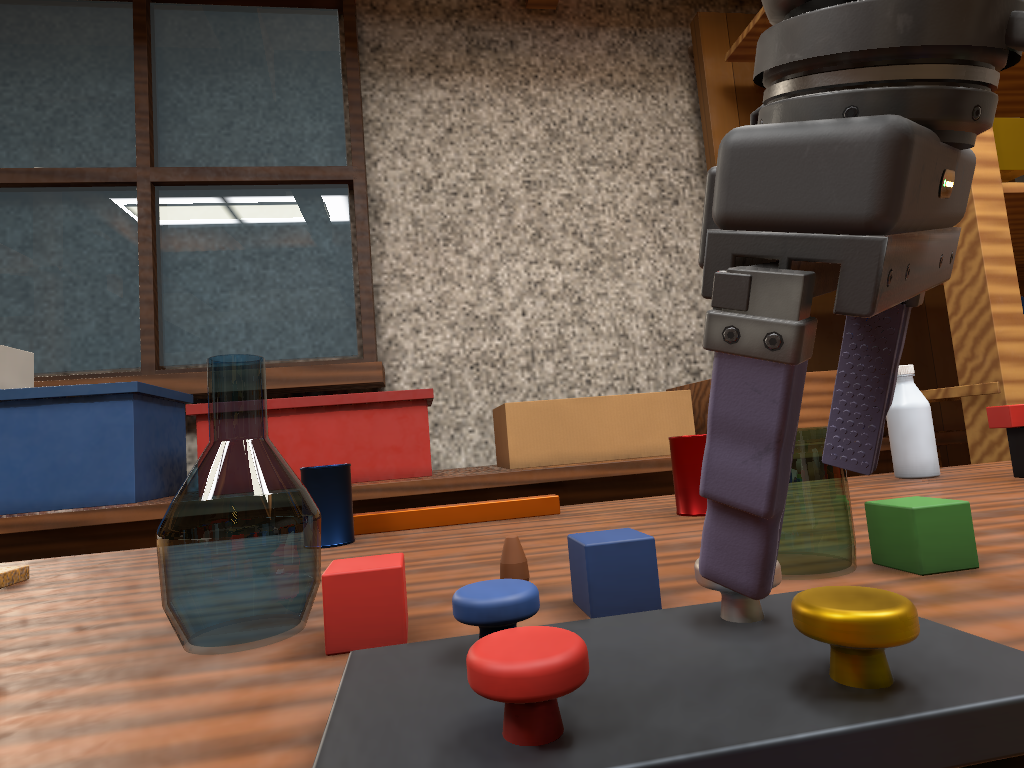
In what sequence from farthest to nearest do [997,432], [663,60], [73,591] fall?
[663,60], [997,432], [73,591]

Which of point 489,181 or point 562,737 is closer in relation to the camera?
point 562,737

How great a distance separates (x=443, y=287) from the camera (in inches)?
101.92

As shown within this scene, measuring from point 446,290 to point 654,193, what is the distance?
42.43 inches

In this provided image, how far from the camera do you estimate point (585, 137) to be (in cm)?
276.8

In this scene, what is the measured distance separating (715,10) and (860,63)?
134.18 inches

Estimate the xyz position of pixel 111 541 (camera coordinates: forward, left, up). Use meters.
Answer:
(1.566, 1.042, -0.410)

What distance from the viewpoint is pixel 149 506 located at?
1.525m

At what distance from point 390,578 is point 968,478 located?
1035 mm

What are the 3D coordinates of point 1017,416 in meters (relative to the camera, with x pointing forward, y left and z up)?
(0.936, -0.786, -0.051)

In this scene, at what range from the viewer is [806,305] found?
0.151 meters

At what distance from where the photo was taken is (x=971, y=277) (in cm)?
150.7

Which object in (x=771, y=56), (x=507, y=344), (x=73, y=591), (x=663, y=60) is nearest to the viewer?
(x=771, y=56)

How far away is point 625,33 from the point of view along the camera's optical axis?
9.375ft

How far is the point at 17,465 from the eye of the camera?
1595 millimetres

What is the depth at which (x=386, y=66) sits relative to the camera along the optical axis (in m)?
2.655

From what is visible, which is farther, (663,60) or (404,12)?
(663,60)

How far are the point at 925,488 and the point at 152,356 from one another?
242.2 centimetres

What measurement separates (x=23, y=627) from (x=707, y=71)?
2981mm

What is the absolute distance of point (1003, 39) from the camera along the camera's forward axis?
6.04 inches

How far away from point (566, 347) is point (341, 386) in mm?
968

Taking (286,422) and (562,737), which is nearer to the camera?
(562,737)

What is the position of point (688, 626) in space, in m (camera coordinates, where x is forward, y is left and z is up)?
(0.286, -0.084, -0.115)
